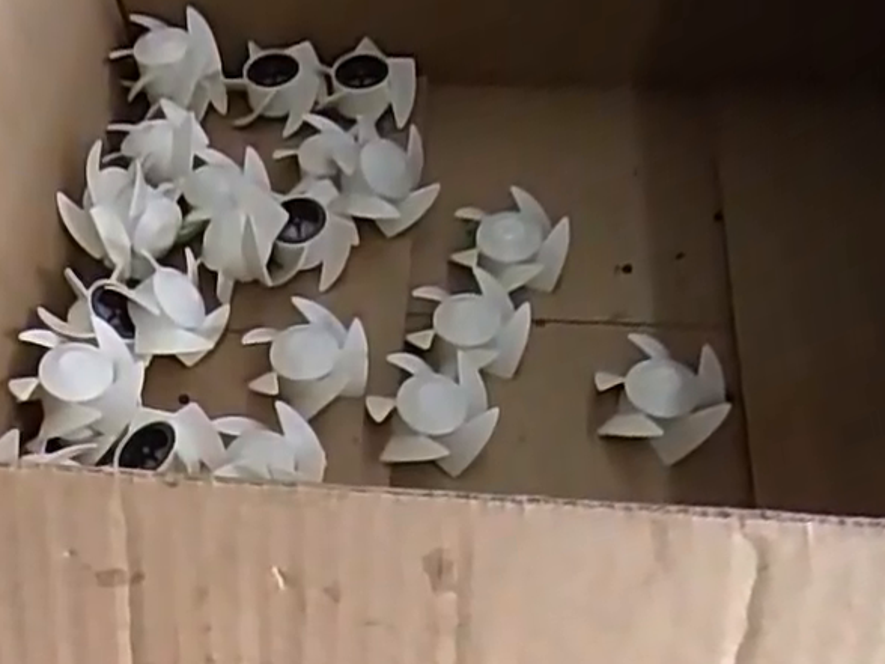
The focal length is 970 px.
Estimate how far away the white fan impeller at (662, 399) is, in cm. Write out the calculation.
Endpoints: (595, 386), (726, 387)
True span ≈ 4.6 cm
Apparent span = √((726 − 595)² + (387 − 386)²) = 131 px
Distance from the camera = focal length × true span / apparent span = 970 × 4.6 / 131 = 34.1 cm
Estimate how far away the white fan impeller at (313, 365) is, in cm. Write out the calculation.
Endpoints: (243, 341), (367, 341)
True span ≈ 4.5 cm
Apparent span = 367 − 243 = 124 px
Distance from the camera = focal length × true span / apparent span = 970 × 4.5 / 124 = 35.2 cm
